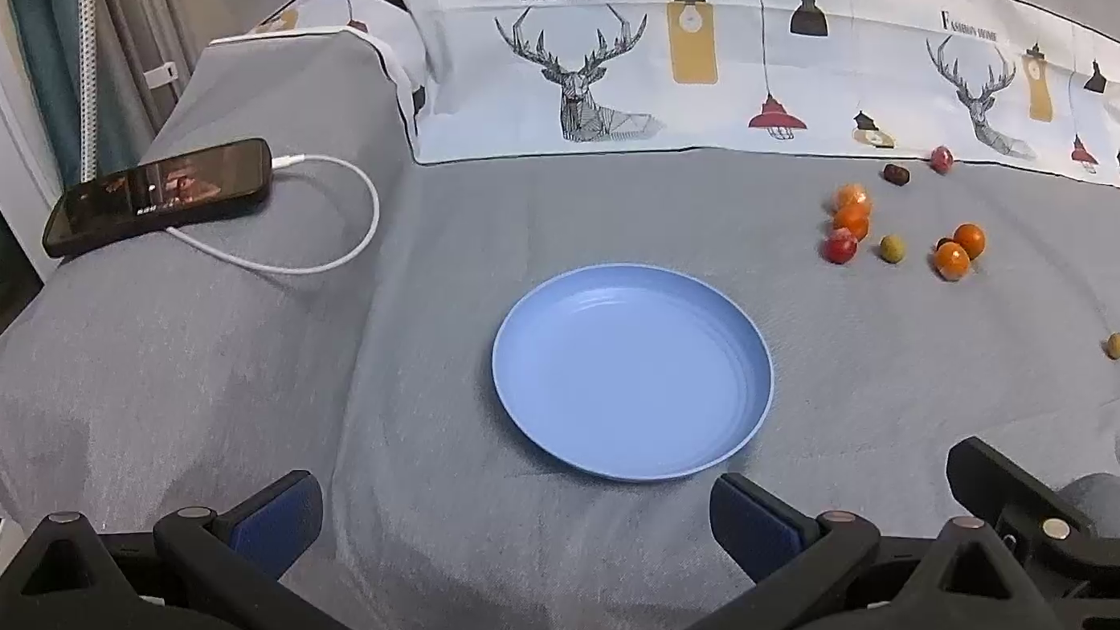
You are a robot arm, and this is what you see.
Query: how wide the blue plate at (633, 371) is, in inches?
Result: Approx. 7.9 in
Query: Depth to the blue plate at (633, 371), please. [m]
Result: Approx. 0.428 m
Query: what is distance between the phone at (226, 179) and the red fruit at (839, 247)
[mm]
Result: Approx. 511 mm
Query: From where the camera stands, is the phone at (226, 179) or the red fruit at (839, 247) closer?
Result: The phone
